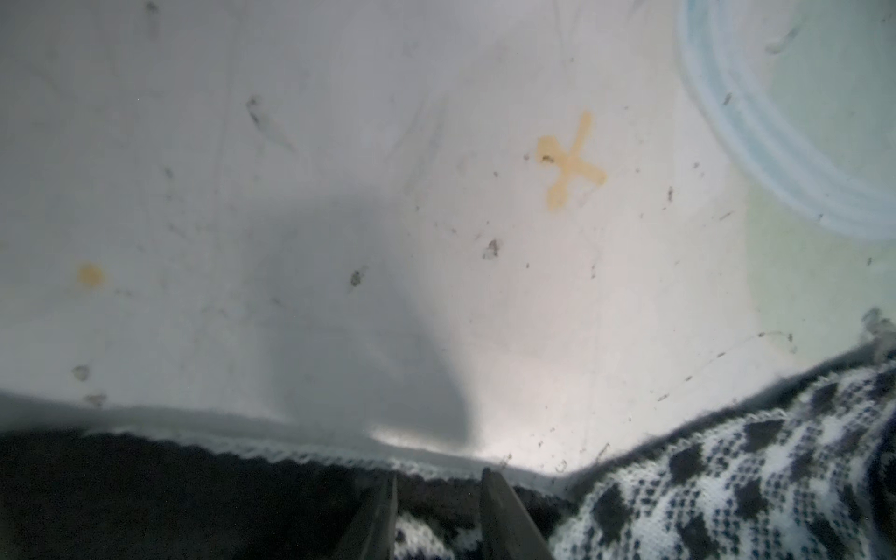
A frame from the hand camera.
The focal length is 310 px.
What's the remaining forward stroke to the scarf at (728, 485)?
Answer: 2.8cm or so.
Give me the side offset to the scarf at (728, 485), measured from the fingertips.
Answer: 13.1cm right, more or less.
